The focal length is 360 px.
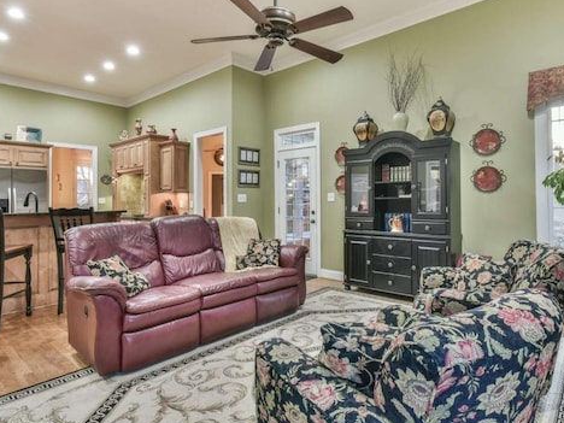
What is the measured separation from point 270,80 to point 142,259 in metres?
4.13

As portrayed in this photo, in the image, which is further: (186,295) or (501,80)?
(501,80)

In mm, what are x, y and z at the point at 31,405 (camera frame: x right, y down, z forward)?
(-1511, 1173, 2347)

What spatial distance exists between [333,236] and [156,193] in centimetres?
358

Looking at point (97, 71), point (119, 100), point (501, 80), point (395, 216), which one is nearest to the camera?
point (501, 80)

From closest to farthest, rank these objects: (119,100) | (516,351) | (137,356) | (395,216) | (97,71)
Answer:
(516,351), (137,356), (395,216), (97,71), (119,100)

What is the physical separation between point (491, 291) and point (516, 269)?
0.23 metres

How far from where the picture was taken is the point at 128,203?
7.61 m

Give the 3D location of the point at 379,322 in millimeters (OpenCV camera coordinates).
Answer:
(431, 485, 1605)

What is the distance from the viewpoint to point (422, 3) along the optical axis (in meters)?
4.29

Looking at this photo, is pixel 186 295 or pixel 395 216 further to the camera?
pixel 395 216

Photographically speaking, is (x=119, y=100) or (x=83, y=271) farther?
(x=119, y=100)

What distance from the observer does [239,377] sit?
2.61m

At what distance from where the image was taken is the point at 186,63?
20.7 ft

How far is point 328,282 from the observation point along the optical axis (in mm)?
5376

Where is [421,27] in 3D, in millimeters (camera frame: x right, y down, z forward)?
(1798, -2373, 4485)

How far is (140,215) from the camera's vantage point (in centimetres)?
728

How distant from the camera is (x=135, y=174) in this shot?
7.46 metres

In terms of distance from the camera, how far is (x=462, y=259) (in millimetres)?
2933

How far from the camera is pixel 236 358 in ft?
9.59

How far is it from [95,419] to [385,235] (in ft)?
11.2

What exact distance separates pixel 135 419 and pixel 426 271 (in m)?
2.26

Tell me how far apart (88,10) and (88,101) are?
12.6 feet
